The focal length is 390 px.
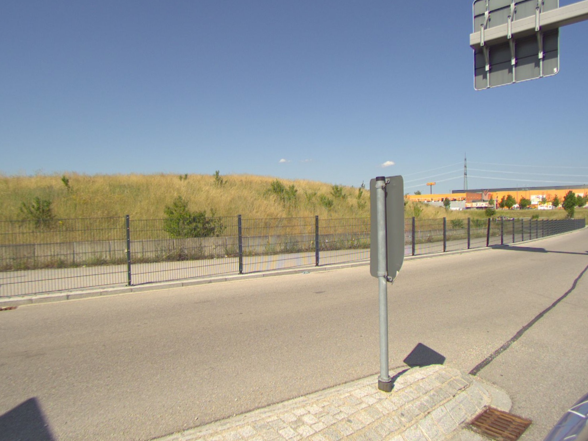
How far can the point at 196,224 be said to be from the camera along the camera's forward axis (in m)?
14.8

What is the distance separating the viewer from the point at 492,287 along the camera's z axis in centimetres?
845

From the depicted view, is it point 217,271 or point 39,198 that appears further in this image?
point 39,198

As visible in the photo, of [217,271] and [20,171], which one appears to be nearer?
[217,271]

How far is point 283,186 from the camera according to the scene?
34589mm

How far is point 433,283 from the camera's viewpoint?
29.0 ft

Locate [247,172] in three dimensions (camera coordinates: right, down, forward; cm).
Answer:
(-463, -460, 3847)

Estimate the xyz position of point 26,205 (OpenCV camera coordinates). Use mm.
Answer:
(-10119, -551, 14177)

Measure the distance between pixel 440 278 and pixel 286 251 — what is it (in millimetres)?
7436

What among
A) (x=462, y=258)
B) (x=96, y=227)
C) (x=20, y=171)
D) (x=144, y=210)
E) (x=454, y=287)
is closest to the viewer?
(x=454, y=287)

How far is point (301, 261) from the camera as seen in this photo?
12.3 metres

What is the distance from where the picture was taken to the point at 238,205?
22.7 meters

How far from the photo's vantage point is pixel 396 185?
2.88m

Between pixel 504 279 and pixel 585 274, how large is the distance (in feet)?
9.30

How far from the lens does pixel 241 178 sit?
33.0 m

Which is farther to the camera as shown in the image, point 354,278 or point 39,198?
point 39,198

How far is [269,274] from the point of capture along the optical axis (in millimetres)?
9183

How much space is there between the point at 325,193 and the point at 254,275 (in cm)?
2563

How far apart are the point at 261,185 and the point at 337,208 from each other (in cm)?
618

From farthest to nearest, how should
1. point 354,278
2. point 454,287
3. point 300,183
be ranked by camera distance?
point 300,183 → point 354,278 → point 454,287

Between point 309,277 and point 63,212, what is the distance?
1238 cm

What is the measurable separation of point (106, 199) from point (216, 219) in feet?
17.1

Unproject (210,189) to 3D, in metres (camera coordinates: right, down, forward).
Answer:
(-5.17, -1.85, 24.03)
